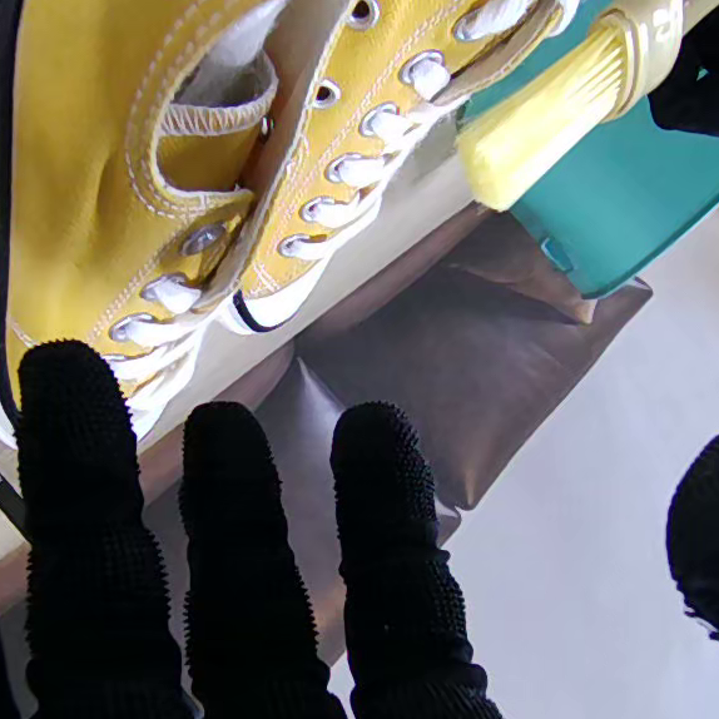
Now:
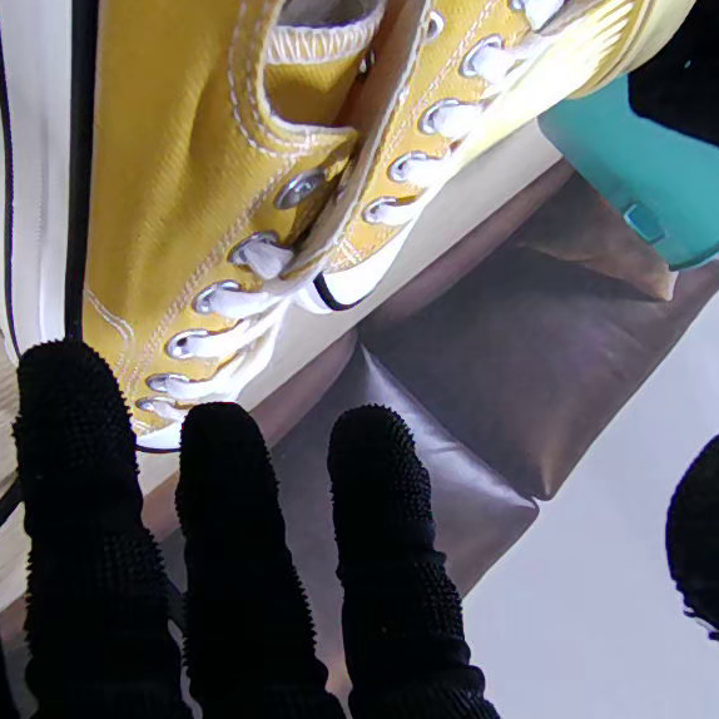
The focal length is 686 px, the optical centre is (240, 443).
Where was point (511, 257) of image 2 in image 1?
[443, 278]
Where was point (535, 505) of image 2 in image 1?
[458, 514]
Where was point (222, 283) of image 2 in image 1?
[136, 316]
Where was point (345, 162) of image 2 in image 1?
[243, 217]
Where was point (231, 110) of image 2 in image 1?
[129, 182]
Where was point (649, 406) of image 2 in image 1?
[565, 424]
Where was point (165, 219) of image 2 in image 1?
[79, 264]
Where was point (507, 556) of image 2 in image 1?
hidden
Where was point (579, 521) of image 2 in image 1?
[497, 531]
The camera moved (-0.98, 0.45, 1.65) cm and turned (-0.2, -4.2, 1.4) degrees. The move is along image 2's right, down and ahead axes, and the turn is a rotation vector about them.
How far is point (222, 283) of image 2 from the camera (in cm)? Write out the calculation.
In image 1: (136, 316)
Lens distortion: small
With the camera's turn undone = (136, 316) rotated by (0.2, 4.2, -1.4) degrees = (184, 317)
Disparity in x = 184 − 222 = -38 px
Pixels from centre = 184 − 240 = -56 px
Depth = (focal length × move right − pixels from centre × move ahead) ÷ disparity = (686 × (-0.98) − (-56) × 1.65) ÷ (-38) = (-672.28 − (-92.4)) ÷ (-38) = -579.88 ÷ (-38) = 15.3 cm
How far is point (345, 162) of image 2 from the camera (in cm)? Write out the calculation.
In image 1: (243, 217)
Lens distortion: small
With the camera's turn undone = (243, 217) rotated by (0.2, 4.2, -1.4) degrees = (288, 213)
Disparity in x = 288 − 345 = -57 px
Pixels from centre = 288 − 240 = 48 px
Depth = (focal length × move right − pixels from centre × move ahead) ÷ disparity = (686 × (-0.98) − 48 × 1.65) ÷ (-57) = (-672.28 − 79.2) ÷ (-57) = -751.48 ÷ (-57) = 13.2 cm
